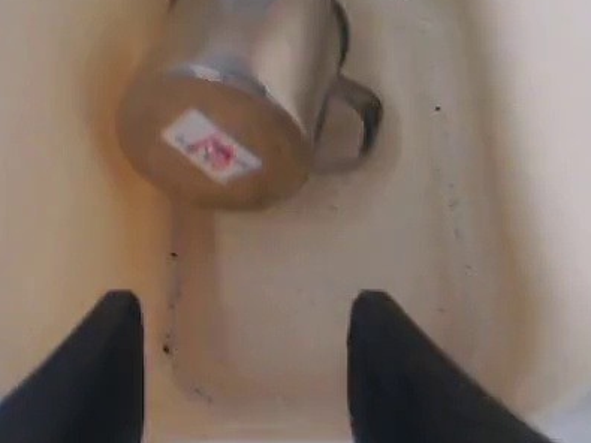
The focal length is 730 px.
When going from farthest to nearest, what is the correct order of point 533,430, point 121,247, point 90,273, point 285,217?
1. point 285,217
2. point 121,247
3. point 90,273
4. point 533,430

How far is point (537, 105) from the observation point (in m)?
0.251

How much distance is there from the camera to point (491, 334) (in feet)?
1.015

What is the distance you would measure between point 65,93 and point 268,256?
0.120 metres

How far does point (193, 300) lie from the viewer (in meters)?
0.328

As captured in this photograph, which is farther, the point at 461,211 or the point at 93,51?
the point at 461,211

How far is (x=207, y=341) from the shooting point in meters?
0.323

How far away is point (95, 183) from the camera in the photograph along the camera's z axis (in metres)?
0.276

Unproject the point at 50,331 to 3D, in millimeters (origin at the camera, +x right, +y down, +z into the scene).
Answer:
(-76, 34, 228)

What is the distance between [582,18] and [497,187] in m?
0.119

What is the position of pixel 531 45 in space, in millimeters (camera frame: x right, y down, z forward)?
(79, -59, 251)

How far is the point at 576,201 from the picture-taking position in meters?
0.217

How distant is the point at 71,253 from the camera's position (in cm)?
24.9

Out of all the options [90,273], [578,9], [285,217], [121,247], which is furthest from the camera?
[285,217]

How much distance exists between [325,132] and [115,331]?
258 millimetres

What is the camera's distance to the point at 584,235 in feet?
0.695

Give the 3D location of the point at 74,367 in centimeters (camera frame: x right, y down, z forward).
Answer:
(-2.7, 1.8, 9.1)

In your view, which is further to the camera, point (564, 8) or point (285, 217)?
point (285, 217)

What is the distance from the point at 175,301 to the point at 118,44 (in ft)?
0.380

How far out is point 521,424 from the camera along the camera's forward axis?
85mm

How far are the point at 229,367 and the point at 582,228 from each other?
162mm

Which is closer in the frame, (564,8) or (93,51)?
(564,8)

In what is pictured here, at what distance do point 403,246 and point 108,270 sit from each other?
0.128 meters
